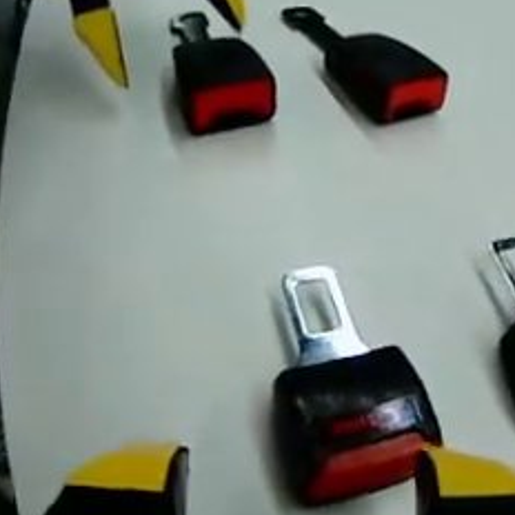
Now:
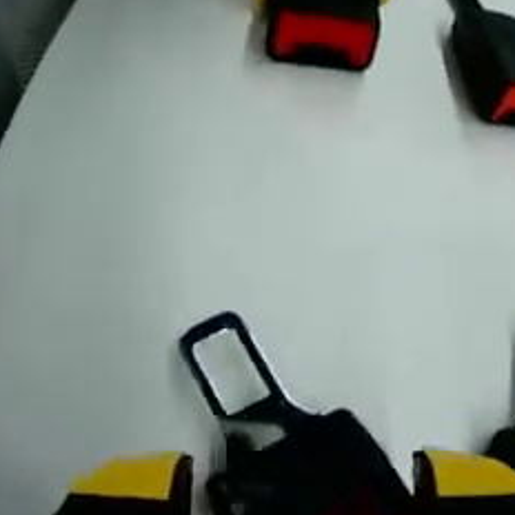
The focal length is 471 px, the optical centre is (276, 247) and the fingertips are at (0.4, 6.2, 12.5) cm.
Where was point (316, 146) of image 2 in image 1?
[255, 191]
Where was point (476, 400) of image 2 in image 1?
[469, 322]
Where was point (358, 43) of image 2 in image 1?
[260, 98]
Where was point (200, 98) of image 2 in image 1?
[148, 188]
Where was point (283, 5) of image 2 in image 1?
[192, 89]
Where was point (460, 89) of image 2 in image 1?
[352, 107]
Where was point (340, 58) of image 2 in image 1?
[250, 116]
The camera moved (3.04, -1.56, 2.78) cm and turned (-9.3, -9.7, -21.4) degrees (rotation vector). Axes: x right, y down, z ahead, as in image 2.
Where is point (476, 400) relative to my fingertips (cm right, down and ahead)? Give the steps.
Same point in image 1: (469, 322)
Lens distortion: large, but it has little effect on this depth
Without the rotation = (469, 322) rotated by (9.3, 9.7, 21.4) degrees = (531, 333)
Disparity in y = 333 - 400 = -67 px
Pixels from centre = 333 - 247 = 86 px
Depth = (focal length × move down - pixels from centre × move ahead) / disparity = (471 × (-1.56) - 86 × 2.78) / (-67) = (-734.76 - 239.08) / (-67) = -973.84 / (-67) = 14.5 cm
Right of the camera ≈ 6.8 cm
Down from the camera ≈ 5.2 cm
Offset = (right, down, depth) - fingertips = (6.8, 5.2, 14.5) - (0.4, 6.2, 12.5) = (6.4, -1.0, 2.0) cm
Is that point where the fingertips would close? no
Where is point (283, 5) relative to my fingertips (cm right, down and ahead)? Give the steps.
Same point in image 1: (192, 89)
Lens distortion: large, but it has little effect on this depth
Without the rotation = (192, 89) rotated by (9.3, 9.7, 21.4) degrees = (350, -6)
Disparity in x = 350 - 283 = 67 px
Pixels from centre = 350 - 276 = 74 px
Depth = (focal length × move right - pixels from centre × move ahead) / disparity = (471 × 3.04 - 74 × 2.78) / 67 = (1431.84 - 205.72) / 67 = 1226.12 / 67 = 18.3 cm
Right of the camera ≈ 0.3 cm
Down from the camera ≈ -10.4 cm
Offset = (right, down, depth) - fingertips = (0.3, -10.4, 18.3) - (0.4, 6.2, 12.5) = (-0.1, -16.6, 5.8) cm
Is that point where the fingertips would close? no
